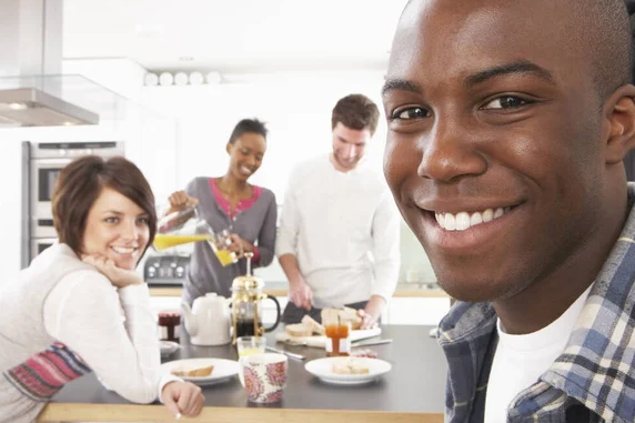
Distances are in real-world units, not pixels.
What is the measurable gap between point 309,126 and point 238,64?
0.72m

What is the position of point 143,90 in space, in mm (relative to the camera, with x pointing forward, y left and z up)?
(4832, 1305, 909)

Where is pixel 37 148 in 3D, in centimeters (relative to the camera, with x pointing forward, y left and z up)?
(435, 190, 43)

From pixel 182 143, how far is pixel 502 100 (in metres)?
4.59

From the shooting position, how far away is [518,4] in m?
0.51

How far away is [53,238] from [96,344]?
10.6ft

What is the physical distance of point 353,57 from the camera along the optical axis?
4639 millimetres

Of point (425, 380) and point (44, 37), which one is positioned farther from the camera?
point (44, 37)

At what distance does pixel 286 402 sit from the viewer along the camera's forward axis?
1.31 m

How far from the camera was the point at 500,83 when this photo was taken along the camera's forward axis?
50 centimetres

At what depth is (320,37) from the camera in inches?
166

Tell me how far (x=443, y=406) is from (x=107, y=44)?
3.80m

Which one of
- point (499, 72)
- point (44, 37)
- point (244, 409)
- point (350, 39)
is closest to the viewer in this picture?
point (499, 72)

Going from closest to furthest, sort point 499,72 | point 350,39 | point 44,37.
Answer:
point 499,72 < point 44,37 < point 350,39

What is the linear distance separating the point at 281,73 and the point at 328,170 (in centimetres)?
253

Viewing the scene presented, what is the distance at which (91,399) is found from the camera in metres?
1.38

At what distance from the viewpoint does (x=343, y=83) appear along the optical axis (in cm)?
468

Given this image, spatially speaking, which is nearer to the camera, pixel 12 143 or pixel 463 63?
pixel 463 63

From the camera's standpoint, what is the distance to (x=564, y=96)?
0.50 metres

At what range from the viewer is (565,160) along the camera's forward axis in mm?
500

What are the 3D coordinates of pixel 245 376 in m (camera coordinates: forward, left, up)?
(1.31, 0.15, -0.34)

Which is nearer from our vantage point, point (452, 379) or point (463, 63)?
point (463, 63)

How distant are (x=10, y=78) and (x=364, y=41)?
252 centimetres
